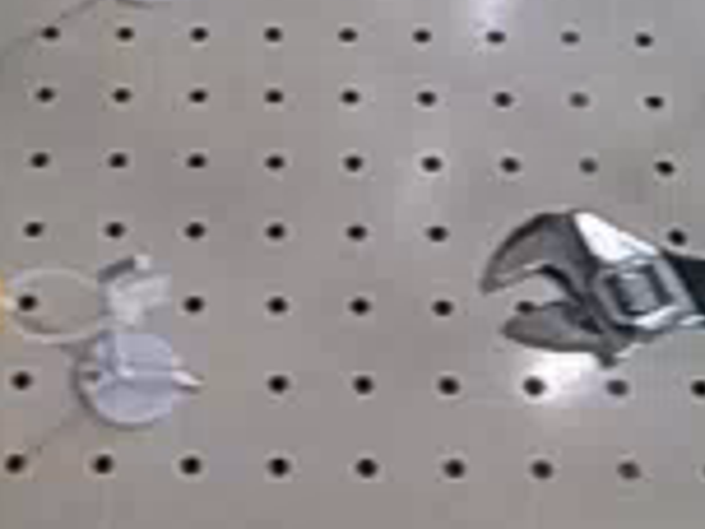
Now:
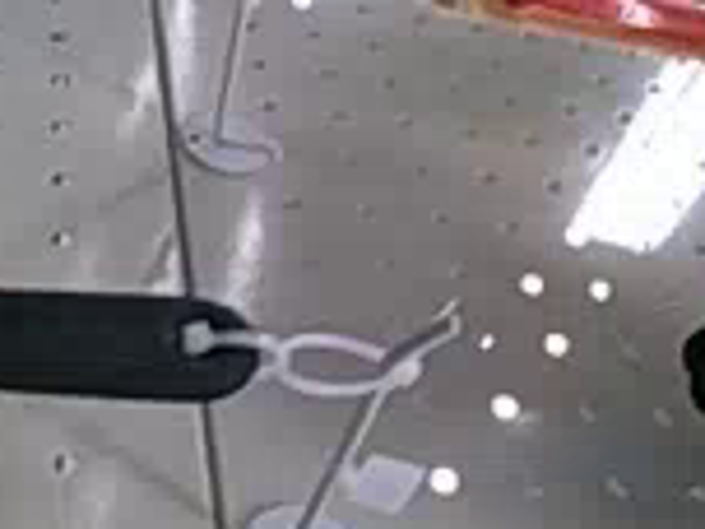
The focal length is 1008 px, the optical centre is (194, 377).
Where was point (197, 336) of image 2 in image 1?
out of view
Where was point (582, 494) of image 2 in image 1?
out of view
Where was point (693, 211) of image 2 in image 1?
out of view
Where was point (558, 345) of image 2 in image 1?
out of view
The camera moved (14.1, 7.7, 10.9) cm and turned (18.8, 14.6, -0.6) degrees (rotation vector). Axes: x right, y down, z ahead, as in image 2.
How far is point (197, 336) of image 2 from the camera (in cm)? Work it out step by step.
Same point in image 1: out of view, so can't triangulate
Estimated depth ≈ 18.1 cm
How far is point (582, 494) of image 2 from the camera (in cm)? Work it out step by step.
Same point in image 1: out of view, so can't triangulate
Estimated depth ≈ 30.4 cm
